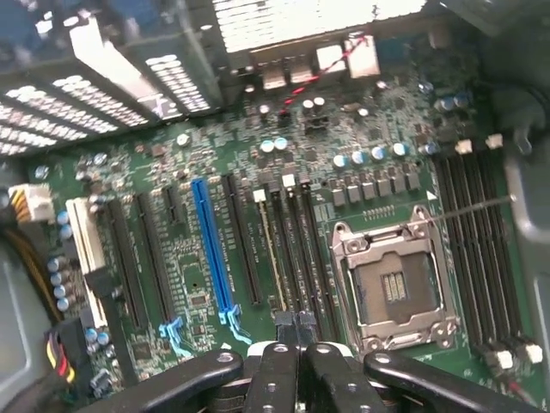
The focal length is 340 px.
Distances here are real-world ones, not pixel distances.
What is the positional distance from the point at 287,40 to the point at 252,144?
7.0 centimetres

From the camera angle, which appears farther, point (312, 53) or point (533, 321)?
point (533, 321)

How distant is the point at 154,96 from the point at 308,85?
0.10 meters

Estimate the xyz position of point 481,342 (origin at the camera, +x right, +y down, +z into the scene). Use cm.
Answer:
(14.4, 9.2, 23.3)

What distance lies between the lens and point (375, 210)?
235mm

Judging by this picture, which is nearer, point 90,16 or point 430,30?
point 90,16

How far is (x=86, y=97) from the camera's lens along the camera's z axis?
0.530ft

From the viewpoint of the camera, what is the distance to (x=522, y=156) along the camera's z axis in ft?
0.73

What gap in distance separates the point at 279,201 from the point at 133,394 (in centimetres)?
16.2

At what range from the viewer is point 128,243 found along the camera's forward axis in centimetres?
23.4

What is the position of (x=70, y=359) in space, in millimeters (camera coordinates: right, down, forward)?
(-132, 96, 217)

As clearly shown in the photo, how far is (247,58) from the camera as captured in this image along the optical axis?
0.667 ft

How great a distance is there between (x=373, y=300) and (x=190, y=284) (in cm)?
12.8

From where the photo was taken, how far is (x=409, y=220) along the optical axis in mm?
235

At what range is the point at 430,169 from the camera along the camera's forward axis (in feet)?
0.77

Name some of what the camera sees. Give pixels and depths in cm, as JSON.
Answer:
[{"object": "empty CPU socket", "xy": [394, 284], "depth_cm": 23.5}]

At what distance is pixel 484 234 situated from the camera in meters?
0.23

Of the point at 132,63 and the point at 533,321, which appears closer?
the point at 132,63
